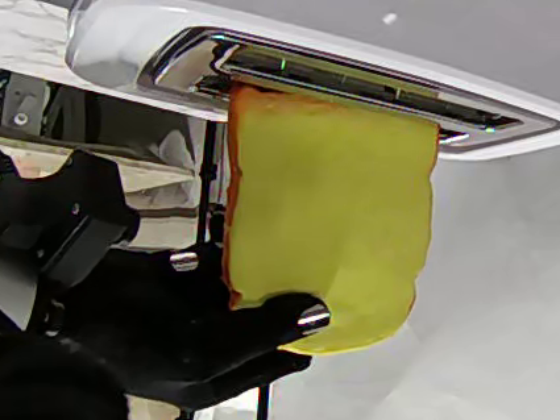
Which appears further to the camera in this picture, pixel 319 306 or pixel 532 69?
pixel 319 306

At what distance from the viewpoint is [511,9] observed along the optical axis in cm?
27.2

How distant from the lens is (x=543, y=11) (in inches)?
10.96

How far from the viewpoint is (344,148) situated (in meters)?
0.343

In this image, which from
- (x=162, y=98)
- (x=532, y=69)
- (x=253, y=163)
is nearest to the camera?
(x=532, y=69)

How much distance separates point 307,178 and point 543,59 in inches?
4.83

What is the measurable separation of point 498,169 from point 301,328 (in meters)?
0.646

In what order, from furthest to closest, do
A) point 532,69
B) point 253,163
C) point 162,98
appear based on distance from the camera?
point 162,98
point 253,163
point 532,69

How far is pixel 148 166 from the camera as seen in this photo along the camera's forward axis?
6.407 feet

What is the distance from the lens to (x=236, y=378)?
15.75 inches

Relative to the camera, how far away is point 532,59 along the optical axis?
10.87 inches

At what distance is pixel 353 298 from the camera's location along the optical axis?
0.364 meters

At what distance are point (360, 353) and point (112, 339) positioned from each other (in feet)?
2.408

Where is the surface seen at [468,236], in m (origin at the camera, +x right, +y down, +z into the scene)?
(0.252, 0.036, 0.948)

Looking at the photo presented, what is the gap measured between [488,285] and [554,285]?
9.3 cm

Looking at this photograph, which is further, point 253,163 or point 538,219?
point 538,219

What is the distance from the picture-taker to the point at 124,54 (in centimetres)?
29.8

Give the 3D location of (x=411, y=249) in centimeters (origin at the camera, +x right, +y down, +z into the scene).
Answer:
(6.7, 2.0, 36.6)

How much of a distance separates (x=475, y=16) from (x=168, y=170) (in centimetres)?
171.3

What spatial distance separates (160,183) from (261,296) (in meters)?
1.775

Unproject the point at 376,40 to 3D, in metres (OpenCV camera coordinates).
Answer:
(0.034, -0.059, 0.252)

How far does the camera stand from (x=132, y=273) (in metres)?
0.383

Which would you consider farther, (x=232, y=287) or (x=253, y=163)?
(x=232, y=287)
